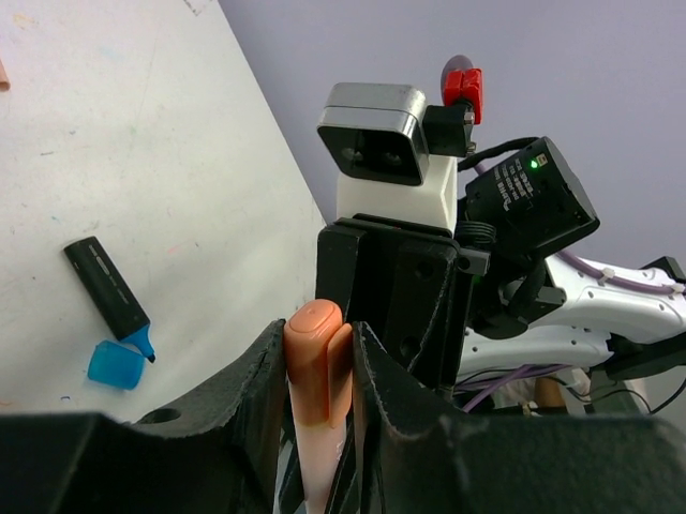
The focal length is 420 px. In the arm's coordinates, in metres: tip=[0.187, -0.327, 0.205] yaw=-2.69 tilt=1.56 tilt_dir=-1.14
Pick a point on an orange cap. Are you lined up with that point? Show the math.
Orange cap: at (317, 342)
Spot straight below the gripper: (17, 429)
Offset right in the picture ≈ -0.013 m (measured parallel to the ground, though from here the point appears right of the landing spot)
Offset up in the picture ≈ -0.014 m (measured parallel to the ground, though from here the point appears above the landing spot)
Picture right, in the arm's axes = (cos(yaw), sin(yaw)) = (cos(-2.69), sin(-2.69)) = (-0.900, -0.436)
Picture up, in the arm's axes = (-sin(yaw), cos(yaw)) = (0.436, -0.900)
Move = offset right * picture right + offset up * picture up = -0.013 * (-0.900, -0.436) + (-0.014) * (0.436, -0.900) = (0.006, 0.018) m
Target = tip + move = (0.187, -0.327) + (0.006, 0.018) = (0.193, -0.309) m
Distance to move = sqrt(0.006^2 + 0.018^2) = 0.019 m
Lined up (within 0.02 m)? 0.019 < 0.02, so yes
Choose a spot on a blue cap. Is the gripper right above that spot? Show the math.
Blue cap: at (115, 366)
Spot straight below the gripper: (17, 429)
Offset right in the picture ≈ 0.033 m
Offset up in the picture ≈ 0.048 m
Picture right, in the arm's axes = (cos(yaw), sin(yaw)) = (cos(-2.69), sin(-2.69)) = (-0.900, -0.436)
Picture up, in the arm's axes = (-sin(yaw), cos(yaw)) = (0.436, -0.900)
Move = offset right * picture right + offset up * picture up = 0.033 * (-0.900, -0.436) + 0.048 * (0.436, -0.900) = (-0.009, -0.058) m
Target = tip + move = (0.187, -0.327) + (-0.009, -0.058) = (0.178, -0.385) m
Distance to move = sqrt((-0.009)^2 + (-0.058)^2) = 0.059 m
Lined up (within 0.02 m)? 0.059 >= 0.02, so no
